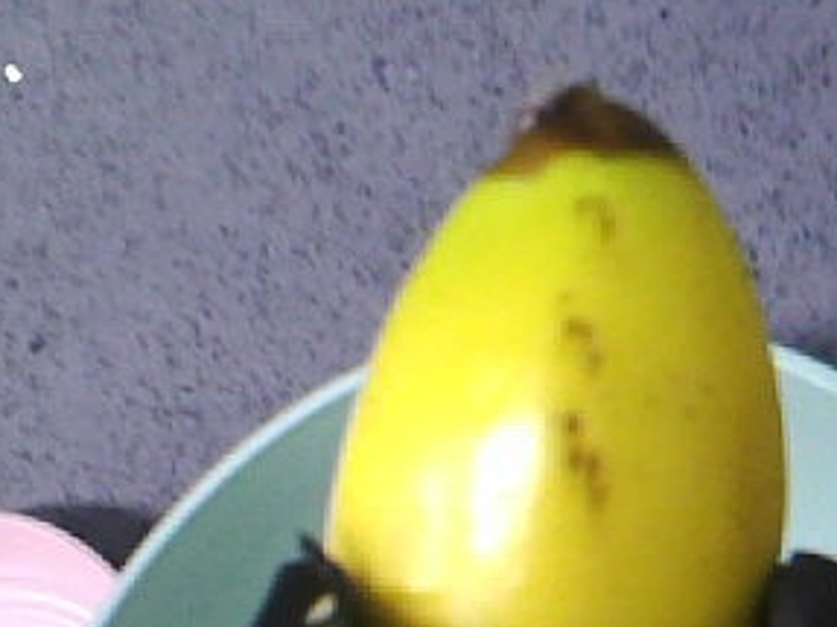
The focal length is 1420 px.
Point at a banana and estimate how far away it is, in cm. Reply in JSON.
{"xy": [552, 529], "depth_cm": 9.6}
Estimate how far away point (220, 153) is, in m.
0.442
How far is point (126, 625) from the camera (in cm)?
26.3
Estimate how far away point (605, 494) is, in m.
0.096
